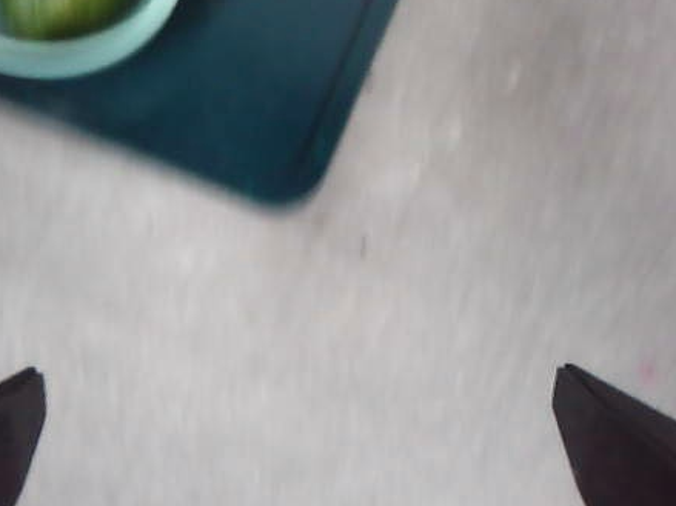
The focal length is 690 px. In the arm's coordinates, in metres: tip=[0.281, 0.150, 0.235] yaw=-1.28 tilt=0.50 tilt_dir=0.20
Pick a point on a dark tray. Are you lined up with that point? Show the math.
Dark tray: pixel (240, 94)
Spot straight below the gripper: (274, 339)
Offset right in the image ~ -0.019 m
Offset up in the image ~ 0.117 m
Image right, in the arm's axes = (cos(yaw), sin(yaw)) = (cos(-1.28), sin(-1.28)) = (0.287, -0.958)
Image up, in the arm's axes = (-sin(yaw), cos(yaw)) = (0.958, 0.287)
Move = offset right * image right + offset up * image up = -0.019 * (0.287, -0.958) + 0.117 * (0.958, 0.287) = (0.107, 0.052) m
Goal = tip + move = (0.281, 0.150) + (0.107, 0.052) = (0.388, 0.202) m
Distance to move = sqrt(0.107**2 + 0.052**2) = 0.119 m
Lined up (within 0.02 m)? 0.119 >= 0.02, so no
